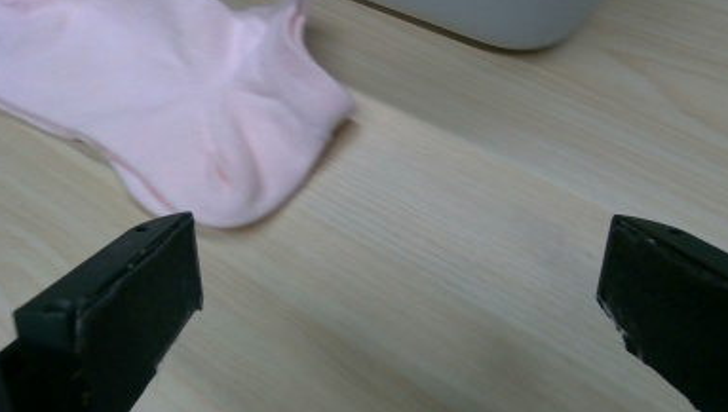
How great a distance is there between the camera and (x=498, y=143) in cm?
15.2

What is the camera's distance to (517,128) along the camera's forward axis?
0.508ft

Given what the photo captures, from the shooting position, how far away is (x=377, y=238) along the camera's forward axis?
14.0 centimetres

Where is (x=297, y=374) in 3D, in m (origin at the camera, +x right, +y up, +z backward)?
(-0.020, -0.050, -0.123)

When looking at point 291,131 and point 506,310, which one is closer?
point 506,310

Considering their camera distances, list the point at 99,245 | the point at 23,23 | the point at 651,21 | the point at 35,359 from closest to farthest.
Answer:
the point at 35,359, the point at 99,245, the point at 651,21, the point at 23,23

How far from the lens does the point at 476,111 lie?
0.523 ft

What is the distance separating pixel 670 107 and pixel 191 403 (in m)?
0.194

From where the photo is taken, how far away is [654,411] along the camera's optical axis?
113 millimetres

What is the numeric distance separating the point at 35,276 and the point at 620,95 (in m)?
0.223

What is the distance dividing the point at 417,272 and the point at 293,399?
0.053m

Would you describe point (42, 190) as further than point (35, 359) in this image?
Yes

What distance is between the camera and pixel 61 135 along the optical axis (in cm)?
16.7

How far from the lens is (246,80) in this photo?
0.567ft

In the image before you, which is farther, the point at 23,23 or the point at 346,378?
the point at 23,23

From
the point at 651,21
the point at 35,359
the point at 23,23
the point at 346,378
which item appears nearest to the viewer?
the point at 35,359

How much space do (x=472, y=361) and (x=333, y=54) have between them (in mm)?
131

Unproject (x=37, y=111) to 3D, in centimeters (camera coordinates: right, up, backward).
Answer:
(-13.9, 4.0, -17.3)

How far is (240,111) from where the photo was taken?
0.166 m

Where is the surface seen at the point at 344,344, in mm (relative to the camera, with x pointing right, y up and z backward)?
(-6, -42, -126)

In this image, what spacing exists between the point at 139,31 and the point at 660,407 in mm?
244

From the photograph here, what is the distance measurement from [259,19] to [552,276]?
162 mm

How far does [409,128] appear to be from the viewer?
158mm
